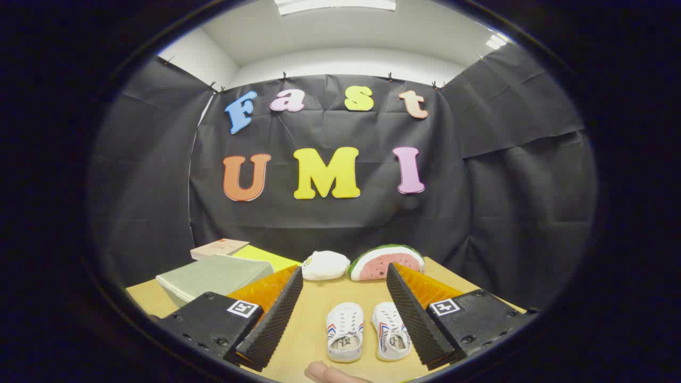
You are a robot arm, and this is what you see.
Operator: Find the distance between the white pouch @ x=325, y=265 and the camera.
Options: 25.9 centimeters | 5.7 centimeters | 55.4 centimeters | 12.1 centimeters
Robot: 55.4 centimeters
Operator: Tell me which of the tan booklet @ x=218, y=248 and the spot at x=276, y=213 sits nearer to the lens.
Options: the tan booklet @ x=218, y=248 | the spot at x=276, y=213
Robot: the tan booklet @ x=218, y=248
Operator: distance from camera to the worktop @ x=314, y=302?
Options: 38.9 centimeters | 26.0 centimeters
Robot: 38.9 centimeters
